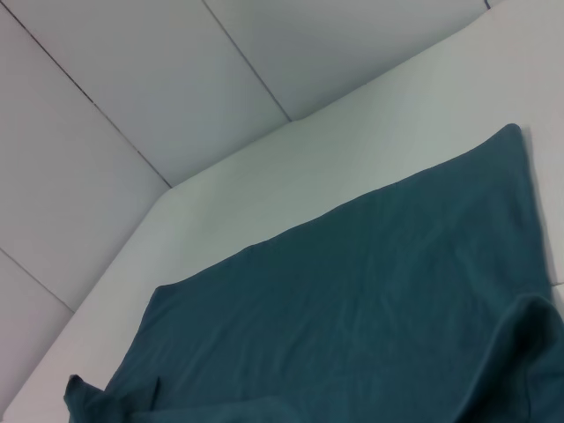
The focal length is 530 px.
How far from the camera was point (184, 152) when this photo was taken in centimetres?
114.9

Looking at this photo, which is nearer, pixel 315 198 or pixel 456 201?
pixel 456 201

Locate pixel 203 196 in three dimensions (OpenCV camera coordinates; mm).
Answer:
(-161, -34, 1023)

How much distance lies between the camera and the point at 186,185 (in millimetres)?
1160

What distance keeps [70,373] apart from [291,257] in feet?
1.305

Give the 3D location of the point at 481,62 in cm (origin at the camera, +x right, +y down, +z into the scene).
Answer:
(25.0, -19.5, 69.1)

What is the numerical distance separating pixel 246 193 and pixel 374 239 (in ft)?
1.257

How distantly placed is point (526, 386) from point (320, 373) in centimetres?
16.8

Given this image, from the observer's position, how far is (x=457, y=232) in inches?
18.10

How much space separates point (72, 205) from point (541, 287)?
0.896 metres

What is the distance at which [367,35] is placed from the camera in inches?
33.45

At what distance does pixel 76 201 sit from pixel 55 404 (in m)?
0.440

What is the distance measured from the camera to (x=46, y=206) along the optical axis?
3.261 ft

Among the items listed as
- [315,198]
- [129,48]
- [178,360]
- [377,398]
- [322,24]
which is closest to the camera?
[377,398]

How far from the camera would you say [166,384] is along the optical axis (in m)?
0.574

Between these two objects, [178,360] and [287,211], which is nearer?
[178,360]

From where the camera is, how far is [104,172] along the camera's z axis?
1114mm

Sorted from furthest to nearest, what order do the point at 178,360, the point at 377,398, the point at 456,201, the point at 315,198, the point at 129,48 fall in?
the point at 129,48 → the point at 315,198 → the point at 178,360 → the point at 456,201 → the point at 377,398

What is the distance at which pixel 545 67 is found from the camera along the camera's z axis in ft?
1.909

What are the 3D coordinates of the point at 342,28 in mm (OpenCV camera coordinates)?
(88, -294, 853)

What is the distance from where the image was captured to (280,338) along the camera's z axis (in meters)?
0.507

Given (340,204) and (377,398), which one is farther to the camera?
(340,204)

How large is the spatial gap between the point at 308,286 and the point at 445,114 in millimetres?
276
